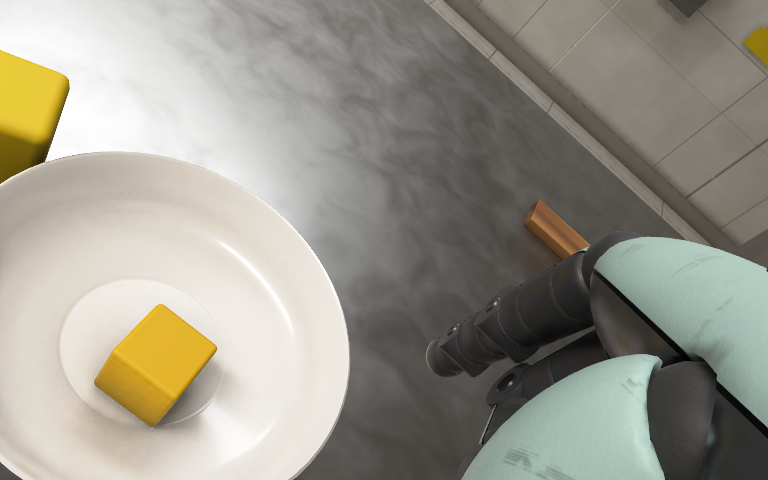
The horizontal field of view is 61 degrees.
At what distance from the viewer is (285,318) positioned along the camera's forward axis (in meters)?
0.472

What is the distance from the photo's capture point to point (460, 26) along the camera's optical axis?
3304mm

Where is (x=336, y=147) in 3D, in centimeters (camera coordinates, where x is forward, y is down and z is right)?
(65.8, -9.3, -4.8)

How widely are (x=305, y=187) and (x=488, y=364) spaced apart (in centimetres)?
45.2

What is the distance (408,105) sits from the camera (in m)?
0.783

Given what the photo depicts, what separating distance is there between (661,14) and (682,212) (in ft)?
3.404

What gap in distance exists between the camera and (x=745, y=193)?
3.336m

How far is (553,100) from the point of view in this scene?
3.419m

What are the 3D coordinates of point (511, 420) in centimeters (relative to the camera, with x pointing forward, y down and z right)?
(8.5, 2.3, 1.7)

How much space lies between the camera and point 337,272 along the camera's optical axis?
1.834ft

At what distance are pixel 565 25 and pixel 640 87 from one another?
1.601 feet

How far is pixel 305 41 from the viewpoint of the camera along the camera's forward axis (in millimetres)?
737

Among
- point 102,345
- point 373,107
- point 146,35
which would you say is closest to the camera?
point 102,345

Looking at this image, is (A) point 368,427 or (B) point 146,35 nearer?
(A) point 368,427

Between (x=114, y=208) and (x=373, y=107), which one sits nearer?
(x=114, y=208)

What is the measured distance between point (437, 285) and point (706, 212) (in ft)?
10.823

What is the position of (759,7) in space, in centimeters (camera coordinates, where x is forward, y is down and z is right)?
(289.6, -103.4, 166.9)

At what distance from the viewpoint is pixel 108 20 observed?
0.579 meters

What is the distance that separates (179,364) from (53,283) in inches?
3.97

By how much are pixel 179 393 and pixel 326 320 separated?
0.404ft

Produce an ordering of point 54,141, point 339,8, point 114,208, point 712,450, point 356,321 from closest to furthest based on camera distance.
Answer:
1. point 712,450
2. point 114,208
3. point 54,141
4. point 356,321
5. point 339,8

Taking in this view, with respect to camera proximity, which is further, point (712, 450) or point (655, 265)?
point (655, 265)

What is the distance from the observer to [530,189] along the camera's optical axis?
0.832 m
